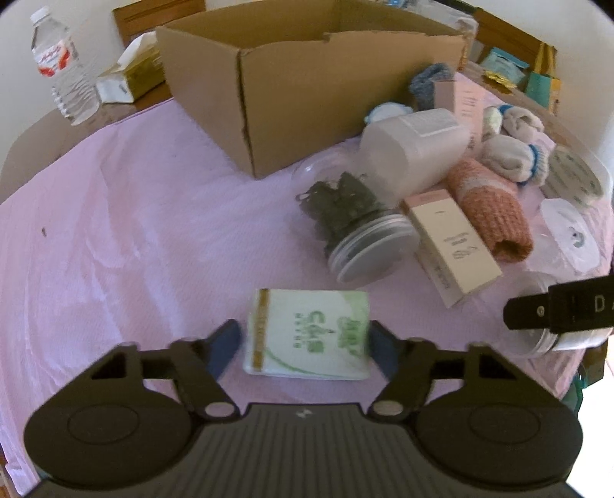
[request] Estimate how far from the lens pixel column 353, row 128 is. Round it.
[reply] Approximately 22 centimetres
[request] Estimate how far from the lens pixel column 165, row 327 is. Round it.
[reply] Approximately 15 centimetres
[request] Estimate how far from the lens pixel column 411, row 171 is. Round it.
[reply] Approximately 15 centimetres
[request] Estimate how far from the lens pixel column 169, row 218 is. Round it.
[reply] Approximately 19 centimetres
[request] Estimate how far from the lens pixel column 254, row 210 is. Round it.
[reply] Approximately 19 centimetres
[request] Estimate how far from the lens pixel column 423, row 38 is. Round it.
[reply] Approximately 17 centimetres
